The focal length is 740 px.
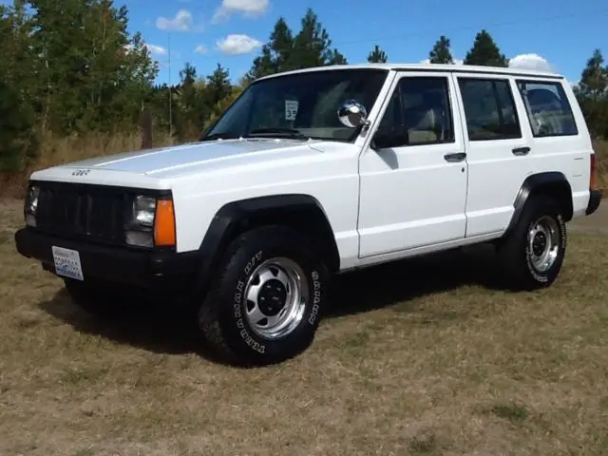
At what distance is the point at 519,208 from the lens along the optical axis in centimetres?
594

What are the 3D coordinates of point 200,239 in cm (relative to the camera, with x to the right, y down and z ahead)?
(-56, 6, 397)

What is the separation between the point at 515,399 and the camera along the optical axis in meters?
3.87

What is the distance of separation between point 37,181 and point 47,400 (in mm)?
1517

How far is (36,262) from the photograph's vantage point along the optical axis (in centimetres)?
718

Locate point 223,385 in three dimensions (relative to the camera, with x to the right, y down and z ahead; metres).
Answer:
(-0.44, 0.86, 4.04)

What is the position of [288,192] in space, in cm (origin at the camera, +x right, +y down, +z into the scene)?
(-9, -21, 435)

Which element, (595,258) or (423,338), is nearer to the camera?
(423,338)

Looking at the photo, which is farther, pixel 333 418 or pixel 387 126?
pixel 387 126

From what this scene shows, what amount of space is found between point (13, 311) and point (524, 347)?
3.67 meters

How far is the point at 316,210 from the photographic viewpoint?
14.7 feet

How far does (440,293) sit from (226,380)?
2680 millimetres

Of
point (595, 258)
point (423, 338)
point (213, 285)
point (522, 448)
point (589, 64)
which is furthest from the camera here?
point (589, 64)

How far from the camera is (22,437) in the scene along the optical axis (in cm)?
339

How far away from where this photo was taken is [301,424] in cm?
354

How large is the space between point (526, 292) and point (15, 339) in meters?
4.06

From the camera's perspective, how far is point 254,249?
164 inches

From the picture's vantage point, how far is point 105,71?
19.5 metres

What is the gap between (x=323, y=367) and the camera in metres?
4.32

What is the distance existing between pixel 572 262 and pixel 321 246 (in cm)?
392

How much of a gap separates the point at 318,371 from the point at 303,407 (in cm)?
52

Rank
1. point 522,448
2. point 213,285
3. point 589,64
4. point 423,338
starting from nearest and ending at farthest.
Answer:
point 522,448 < point 213,285 < point 423,338 < point 589,64

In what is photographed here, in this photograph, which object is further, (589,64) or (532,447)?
(589,64)
